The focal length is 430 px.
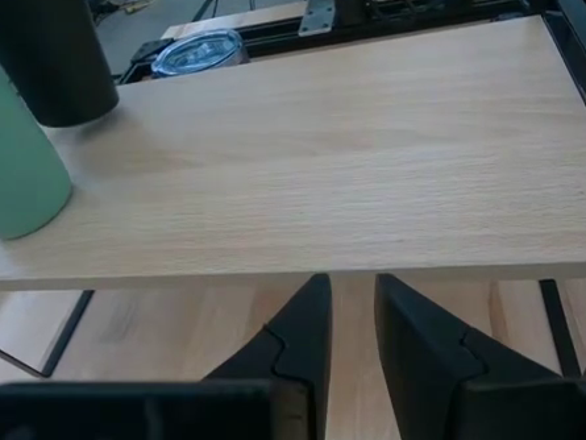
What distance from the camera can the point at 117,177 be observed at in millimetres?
274

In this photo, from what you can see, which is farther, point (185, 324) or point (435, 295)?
point (185, 324)

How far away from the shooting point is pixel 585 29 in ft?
0.616

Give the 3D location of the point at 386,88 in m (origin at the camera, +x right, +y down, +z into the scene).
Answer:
(0.058, -0.080, 0.259)

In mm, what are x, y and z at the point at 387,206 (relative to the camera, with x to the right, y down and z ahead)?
(44, -6, 197)

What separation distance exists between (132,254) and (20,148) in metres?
0.086

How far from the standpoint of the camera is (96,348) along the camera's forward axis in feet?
1.232

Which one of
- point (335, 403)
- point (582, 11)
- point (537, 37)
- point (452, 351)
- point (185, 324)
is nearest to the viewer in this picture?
point (452, 351)

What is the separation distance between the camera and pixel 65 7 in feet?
0.852

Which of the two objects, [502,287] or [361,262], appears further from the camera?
[502,287]

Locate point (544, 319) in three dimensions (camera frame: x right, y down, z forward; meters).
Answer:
(0.173, 0.068, 0.283)

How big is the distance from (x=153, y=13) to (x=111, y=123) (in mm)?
3626

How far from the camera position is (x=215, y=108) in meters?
0.298

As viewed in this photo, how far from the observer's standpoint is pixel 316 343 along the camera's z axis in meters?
0.069

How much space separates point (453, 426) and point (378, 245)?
127 millimetres

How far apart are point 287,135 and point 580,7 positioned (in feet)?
0.537

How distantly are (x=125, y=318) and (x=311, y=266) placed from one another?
10.43 inches

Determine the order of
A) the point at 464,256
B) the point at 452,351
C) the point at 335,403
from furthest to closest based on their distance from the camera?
the point at 335,403 > the point at 464,256 > the point at 452,351

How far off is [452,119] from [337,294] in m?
0.173

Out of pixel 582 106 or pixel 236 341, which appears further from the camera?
pixel 236 341

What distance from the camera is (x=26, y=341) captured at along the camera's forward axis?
0.401 meters

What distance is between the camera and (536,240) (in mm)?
164

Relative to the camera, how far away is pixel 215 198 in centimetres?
23.4
